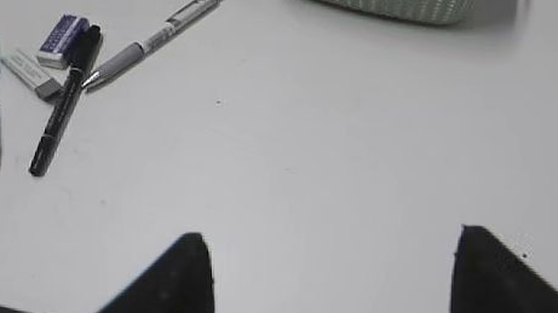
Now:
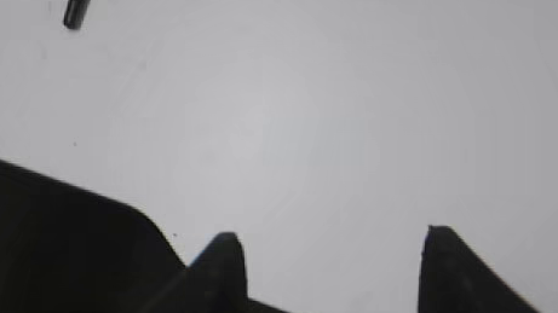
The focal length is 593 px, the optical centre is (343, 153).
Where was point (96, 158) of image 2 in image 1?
[54, 290]
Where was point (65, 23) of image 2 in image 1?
[31, 171]
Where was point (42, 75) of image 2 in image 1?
[7, 219]
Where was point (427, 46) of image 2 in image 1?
[356, 172]
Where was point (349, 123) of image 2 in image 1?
[292, 240]
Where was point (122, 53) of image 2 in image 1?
[84, 195]
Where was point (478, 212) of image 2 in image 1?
[415, 309]
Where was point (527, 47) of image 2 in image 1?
[439, 169]
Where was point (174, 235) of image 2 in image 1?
out of view
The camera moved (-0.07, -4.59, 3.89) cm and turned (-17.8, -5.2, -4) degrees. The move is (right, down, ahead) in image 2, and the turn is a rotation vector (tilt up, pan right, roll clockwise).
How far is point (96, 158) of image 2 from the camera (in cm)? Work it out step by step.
In image 1: (54, 290)
Lens distortion: small
Without the rotation = (54, 290) rotated by (17.8, 5.2, 4) degrees = (120, 84)
Parallax in y = 84 - 158 = -74 px
Pixels from centre = 84 - 153 = -69 px
Depth = (focal length * move down - pixels from centre * move ahead) / parallax = (593 * (-4.59) - (-69) * 3.89) / (-74) = (-2721.87 - (-268.41)) / (-74) = -2453.46 / (-74) = 33.2 cm
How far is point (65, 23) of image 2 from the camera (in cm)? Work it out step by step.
In image 1: (31, 171)
Lens distortion: small
Without the rotation = (31, 171) rotated by (17.8, 5.2, 4) degrees = (91, -35)
Parallax in y = -35 - 23 = -58 px
Pixels from centre = -35 - 153 = -188 px
Depth = (focal length * move down - pixels from centre * move ahead) / parallax = (593 * (-4.59) - (-188) * 3.89) / (-58) = (-2721.87 - (-731.32)) / (-58) = -1990.55 / (-58) = 34.3 cm
